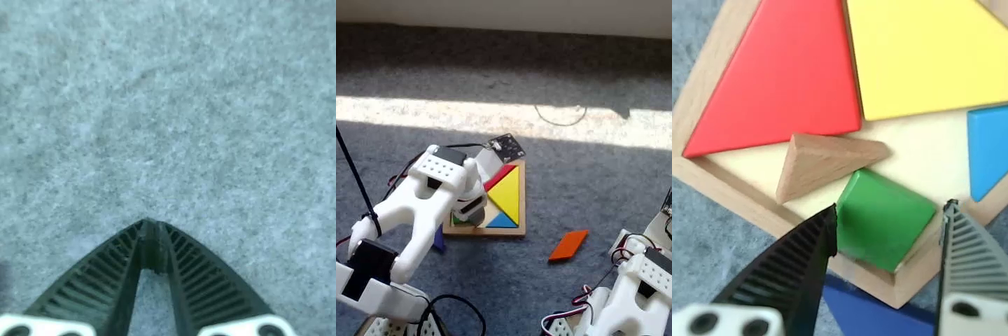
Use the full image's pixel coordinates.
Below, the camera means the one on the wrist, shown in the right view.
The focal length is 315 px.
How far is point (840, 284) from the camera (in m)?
0.146
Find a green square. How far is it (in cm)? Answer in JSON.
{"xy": [878, 224], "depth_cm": 12.8}
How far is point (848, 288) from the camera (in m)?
0.145
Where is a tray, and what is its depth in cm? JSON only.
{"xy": [682, 159], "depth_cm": 12.1}
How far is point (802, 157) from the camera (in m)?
0.105
